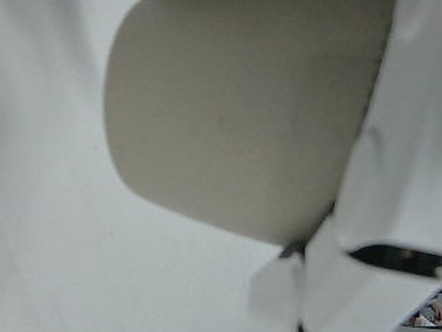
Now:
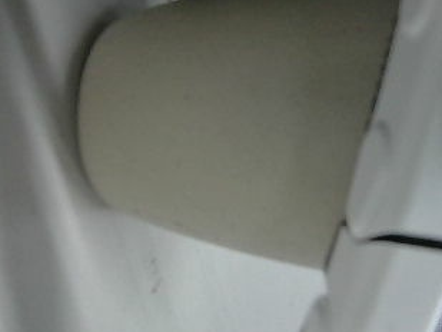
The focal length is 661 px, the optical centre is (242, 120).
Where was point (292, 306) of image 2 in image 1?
[99, 151]
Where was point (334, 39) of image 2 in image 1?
moved
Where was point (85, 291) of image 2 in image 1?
out of view
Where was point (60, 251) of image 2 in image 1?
out of view
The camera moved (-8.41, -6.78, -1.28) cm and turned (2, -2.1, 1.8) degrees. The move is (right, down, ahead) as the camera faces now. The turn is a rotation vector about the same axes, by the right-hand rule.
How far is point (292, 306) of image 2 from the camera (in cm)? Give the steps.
In image 1: (99, 151)
Lens distortion: small
Corrected for the turn = (99, 151) rotated by (-2, 2.1, -1.8) degrees = (125, 178)
Disparity in x = 125 - 292 = -167 px
Pixels from centre = 125 - 242 = -117 px
Depth = (focal length * move right - pixels from centre * move ahead) / disparity = (661 * (-8.41) - (-117) * (-1.28)) / (-167) = (-5559.01 - 149.76) / (-167) = -5708.77 / (-167) = 34.2 cm
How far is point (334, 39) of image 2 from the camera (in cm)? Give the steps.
In image 1: it moved, so can't triangulate
Depth: about 12.0 cm
